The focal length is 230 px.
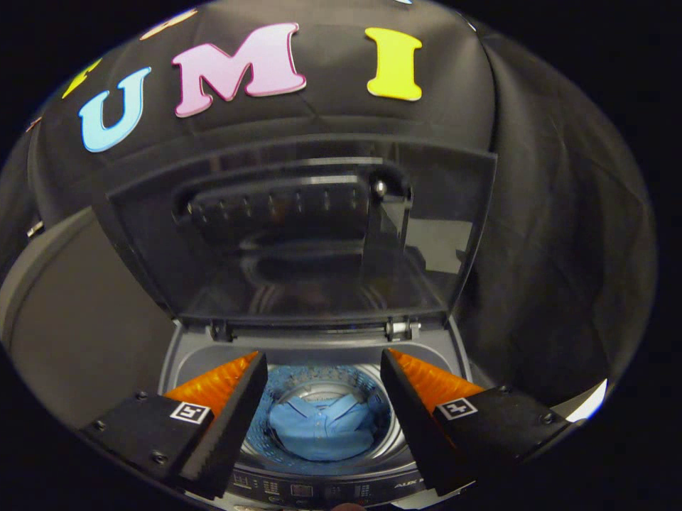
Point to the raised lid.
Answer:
(297, 233)

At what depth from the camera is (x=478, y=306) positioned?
752 mm

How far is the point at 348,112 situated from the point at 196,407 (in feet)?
2.19

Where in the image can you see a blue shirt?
(323, 425)

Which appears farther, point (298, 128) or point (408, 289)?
point (298, 128)

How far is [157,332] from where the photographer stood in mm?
252

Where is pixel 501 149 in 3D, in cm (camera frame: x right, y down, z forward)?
(52.7, -40.0, 54.1)

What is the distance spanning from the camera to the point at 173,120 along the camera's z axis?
0.40m

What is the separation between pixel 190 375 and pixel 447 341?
31.9cm

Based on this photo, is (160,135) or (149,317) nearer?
(149,317)

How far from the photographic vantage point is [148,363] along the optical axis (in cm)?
20.8

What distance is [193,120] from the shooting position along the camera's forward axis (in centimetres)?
42.3

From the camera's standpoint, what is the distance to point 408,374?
114 mm

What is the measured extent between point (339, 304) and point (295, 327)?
0.06 metres

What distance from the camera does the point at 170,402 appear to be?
0.06 meters

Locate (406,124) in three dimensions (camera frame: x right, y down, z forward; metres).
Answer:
(0.187, -0.419, 0.533)

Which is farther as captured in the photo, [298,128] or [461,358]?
[298,128]

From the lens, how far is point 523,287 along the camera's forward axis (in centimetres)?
58.2

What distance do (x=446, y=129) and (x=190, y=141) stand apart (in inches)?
28.90
